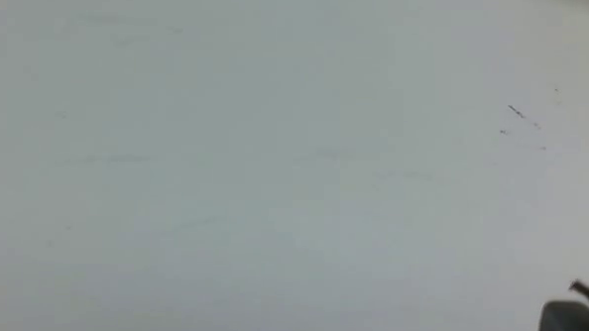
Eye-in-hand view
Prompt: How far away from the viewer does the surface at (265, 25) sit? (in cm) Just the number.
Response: 32.7

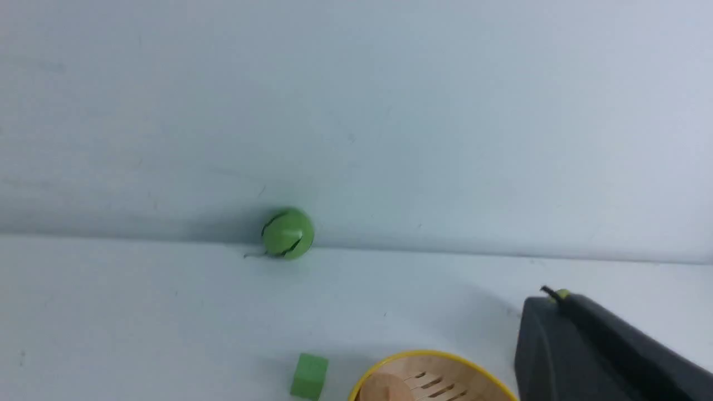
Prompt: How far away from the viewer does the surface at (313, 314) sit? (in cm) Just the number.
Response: 65.0

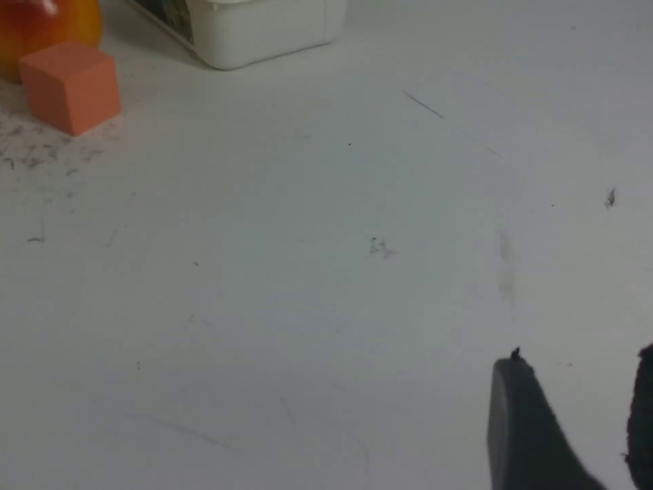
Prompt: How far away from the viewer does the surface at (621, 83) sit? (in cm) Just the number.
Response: 45.9

